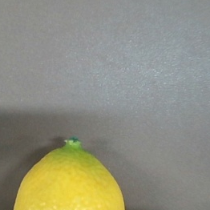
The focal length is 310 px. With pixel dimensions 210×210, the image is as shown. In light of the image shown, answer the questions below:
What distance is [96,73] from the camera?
18.7 cm

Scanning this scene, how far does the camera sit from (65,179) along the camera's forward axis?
0.140 meters

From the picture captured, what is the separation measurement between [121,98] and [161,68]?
0.099 ft

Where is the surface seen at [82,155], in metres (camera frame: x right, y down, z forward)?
(-0.012, 0.026, 0.158)

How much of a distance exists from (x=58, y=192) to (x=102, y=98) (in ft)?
0.231

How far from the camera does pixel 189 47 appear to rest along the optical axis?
0.628 feet

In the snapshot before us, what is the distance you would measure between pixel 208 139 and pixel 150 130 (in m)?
0.036

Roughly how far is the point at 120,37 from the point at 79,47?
25mm

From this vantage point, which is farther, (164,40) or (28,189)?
(164,40)

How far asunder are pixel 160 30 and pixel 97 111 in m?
0.061

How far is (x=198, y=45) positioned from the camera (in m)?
0.192

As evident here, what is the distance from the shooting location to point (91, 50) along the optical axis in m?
0.186

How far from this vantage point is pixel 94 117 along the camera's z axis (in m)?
0.188

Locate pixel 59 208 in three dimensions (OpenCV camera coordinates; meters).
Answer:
(-0.020, 0.045, 0.131)

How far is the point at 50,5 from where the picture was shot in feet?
0.602

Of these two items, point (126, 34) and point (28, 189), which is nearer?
point (28, 189)

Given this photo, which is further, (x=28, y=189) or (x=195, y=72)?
(x=195, y=72)

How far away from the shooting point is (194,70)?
7.56 inches

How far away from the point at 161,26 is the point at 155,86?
0.035m

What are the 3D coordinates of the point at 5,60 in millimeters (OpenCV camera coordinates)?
(-59, -27, 182)

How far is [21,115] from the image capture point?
0.603ft
